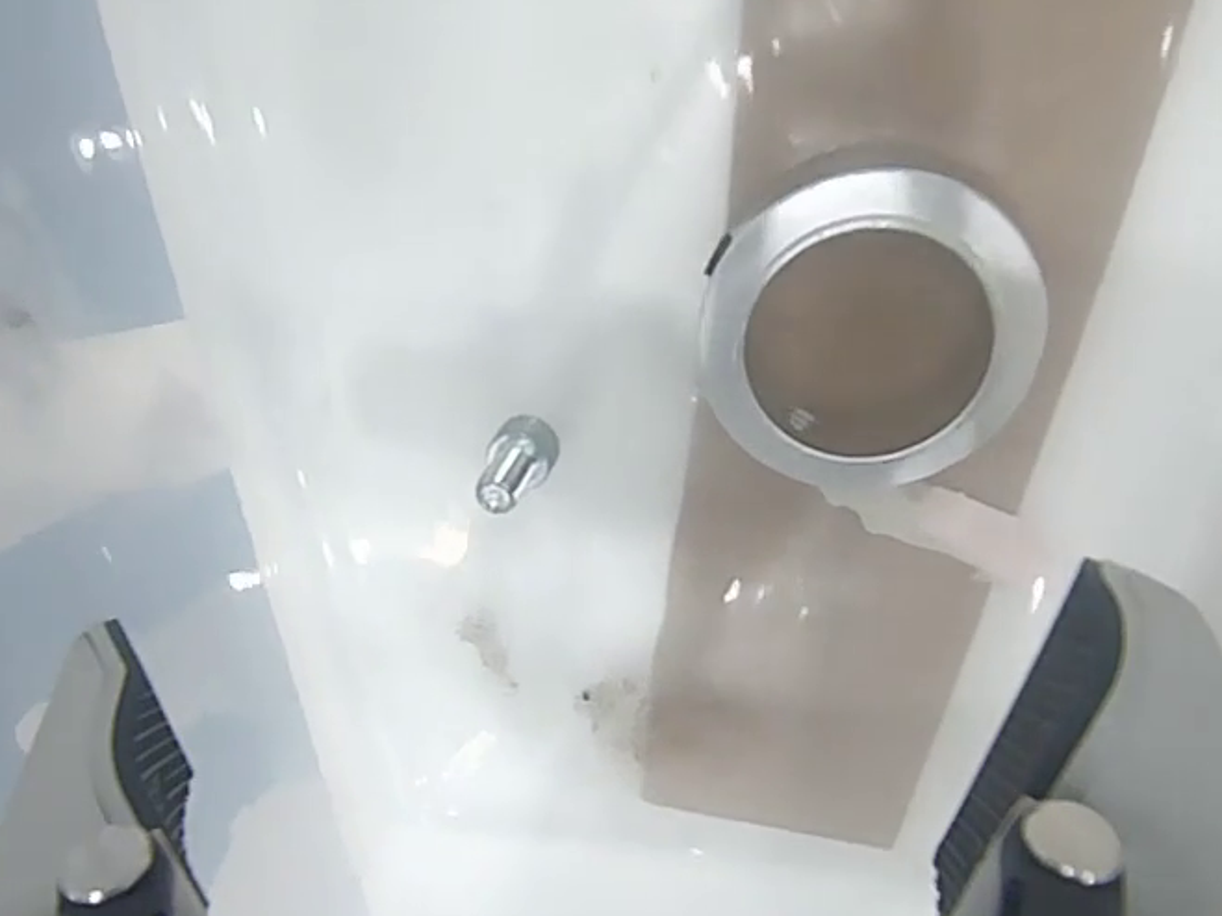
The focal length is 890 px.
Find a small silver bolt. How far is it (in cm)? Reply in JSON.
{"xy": [516, 458], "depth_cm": 16.4}
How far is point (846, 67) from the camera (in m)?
0.125
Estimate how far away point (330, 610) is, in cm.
20.7
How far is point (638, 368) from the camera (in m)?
0.158
